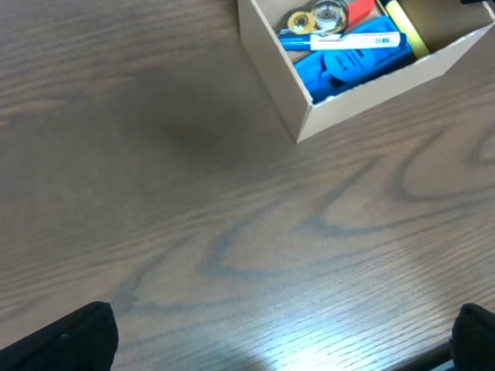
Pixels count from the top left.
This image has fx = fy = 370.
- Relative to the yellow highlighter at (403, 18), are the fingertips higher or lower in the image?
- Lower
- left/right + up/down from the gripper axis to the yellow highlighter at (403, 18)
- 13.3 centimetres to the right and 6.9 centimetres up
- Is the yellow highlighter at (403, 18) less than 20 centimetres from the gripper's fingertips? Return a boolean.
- False
